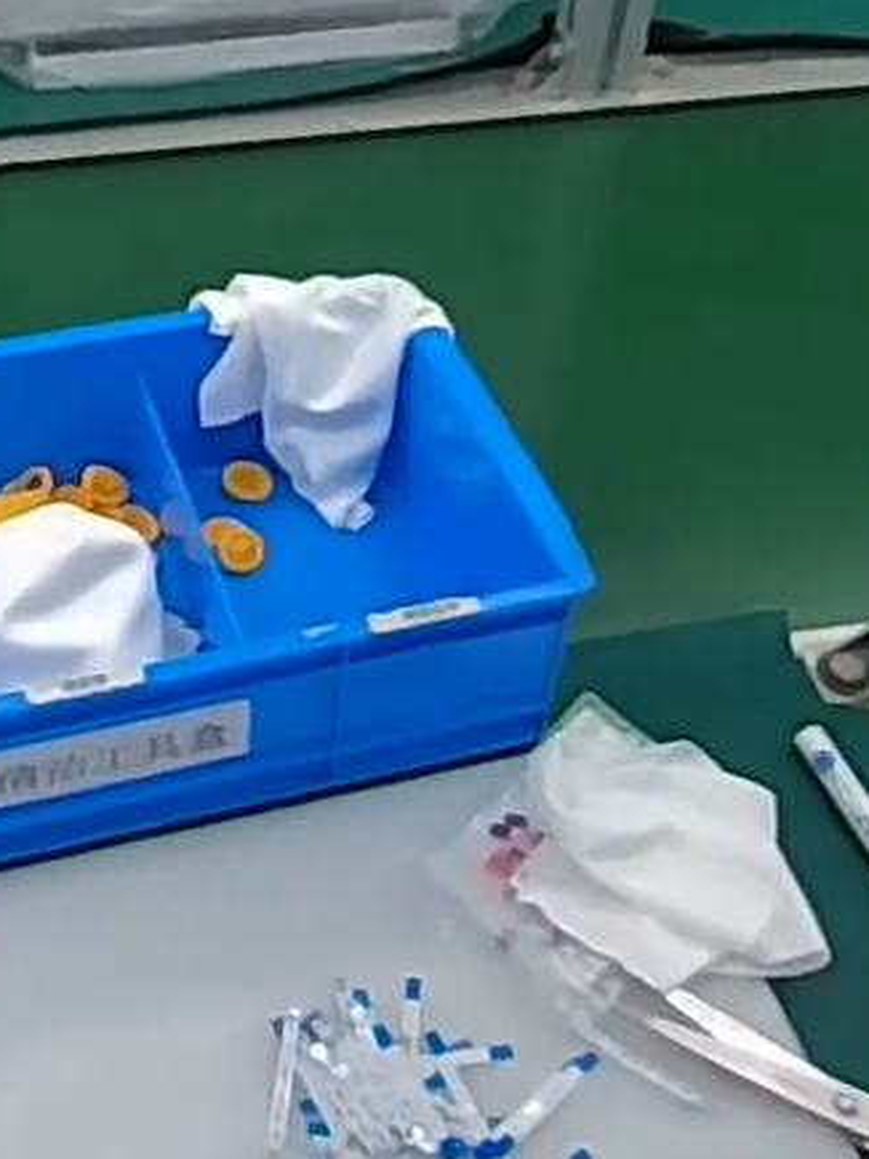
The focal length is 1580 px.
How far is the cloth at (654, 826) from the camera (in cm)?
55.6
